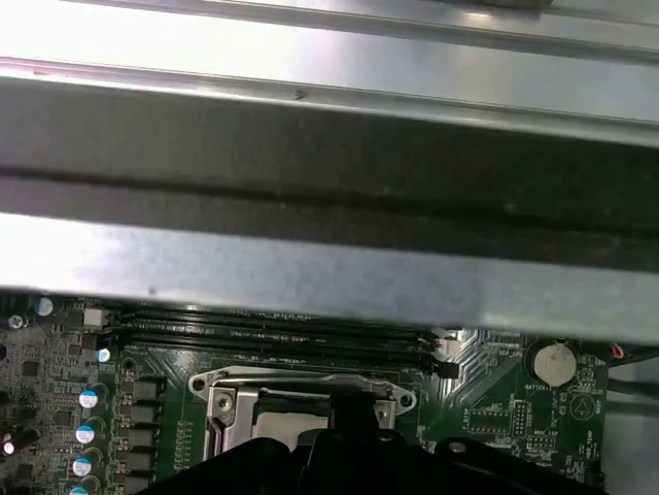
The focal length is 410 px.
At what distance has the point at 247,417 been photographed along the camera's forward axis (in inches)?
6.95

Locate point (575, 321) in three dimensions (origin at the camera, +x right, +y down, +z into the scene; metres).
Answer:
(0.024, 0.007, 0.039)

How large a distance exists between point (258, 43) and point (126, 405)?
0.612 feet

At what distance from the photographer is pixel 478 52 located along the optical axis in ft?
0.705

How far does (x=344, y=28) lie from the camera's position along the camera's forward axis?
21.2cm

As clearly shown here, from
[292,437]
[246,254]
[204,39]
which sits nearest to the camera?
[246,254]

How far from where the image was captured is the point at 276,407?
17.8 cm

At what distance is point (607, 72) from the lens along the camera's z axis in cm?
21.7

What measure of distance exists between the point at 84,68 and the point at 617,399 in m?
0.320

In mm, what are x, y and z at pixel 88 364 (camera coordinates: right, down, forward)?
(-106, 50, 180)

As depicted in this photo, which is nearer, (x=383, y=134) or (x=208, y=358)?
(x=383, y=134)

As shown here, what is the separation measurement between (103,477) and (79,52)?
205 mm

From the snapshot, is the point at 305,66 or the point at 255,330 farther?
the point at 305,66

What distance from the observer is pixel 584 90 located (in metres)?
0.216

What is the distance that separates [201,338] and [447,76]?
0.590 ft

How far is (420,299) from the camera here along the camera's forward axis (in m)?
0.038

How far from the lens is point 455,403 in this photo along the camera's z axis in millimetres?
187
